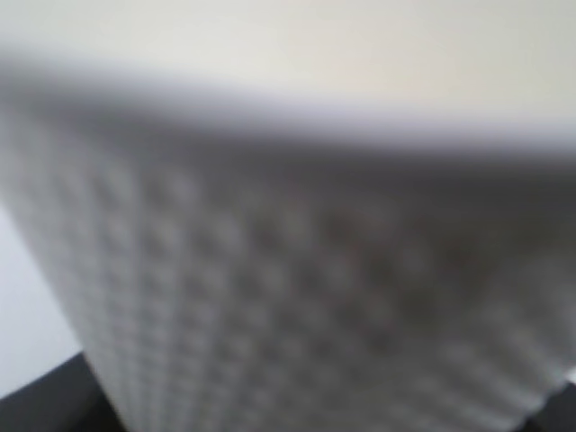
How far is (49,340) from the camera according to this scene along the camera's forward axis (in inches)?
7.07

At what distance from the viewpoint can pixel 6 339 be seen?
0.179m

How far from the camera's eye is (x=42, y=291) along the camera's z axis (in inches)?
7.76

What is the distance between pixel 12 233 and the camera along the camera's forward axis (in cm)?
22.1

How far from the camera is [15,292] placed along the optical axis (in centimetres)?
19.6

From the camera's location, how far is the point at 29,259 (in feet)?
0.689

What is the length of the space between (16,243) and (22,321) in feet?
0.159

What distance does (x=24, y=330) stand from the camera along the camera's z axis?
0.183 metres

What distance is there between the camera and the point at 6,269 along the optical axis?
205 mm

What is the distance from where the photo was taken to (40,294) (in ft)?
0.642

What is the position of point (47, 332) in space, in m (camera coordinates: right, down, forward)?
(-0.098, 0.053, 0.182)

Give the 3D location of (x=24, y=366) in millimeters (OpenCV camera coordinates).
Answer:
(-101, 63, 171)

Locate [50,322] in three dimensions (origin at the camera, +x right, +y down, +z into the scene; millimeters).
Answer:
(-99, 50, 186)
